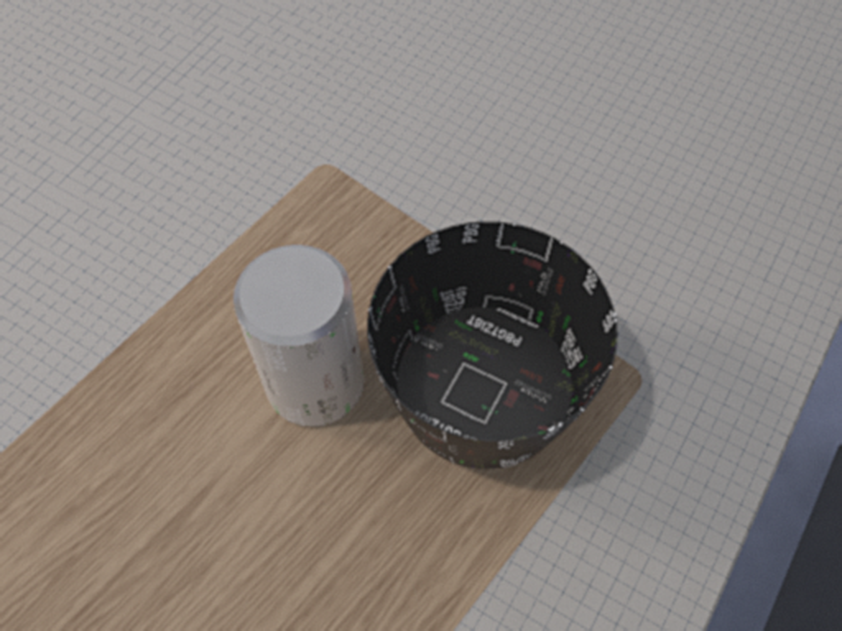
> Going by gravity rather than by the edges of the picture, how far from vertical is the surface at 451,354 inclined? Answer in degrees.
90°
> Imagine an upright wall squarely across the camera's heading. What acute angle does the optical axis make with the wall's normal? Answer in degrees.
61°
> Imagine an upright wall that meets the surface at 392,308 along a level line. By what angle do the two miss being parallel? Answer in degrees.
10°
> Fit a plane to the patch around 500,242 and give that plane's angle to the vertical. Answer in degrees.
9°
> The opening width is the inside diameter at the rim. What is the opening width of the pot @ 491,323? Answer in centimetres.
14.4 cm
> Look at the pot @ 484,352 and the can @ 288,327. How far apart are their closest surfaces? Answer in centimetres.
0.7 cm
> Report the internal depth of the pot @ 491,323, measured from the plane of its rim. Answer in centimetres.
8.2 cm
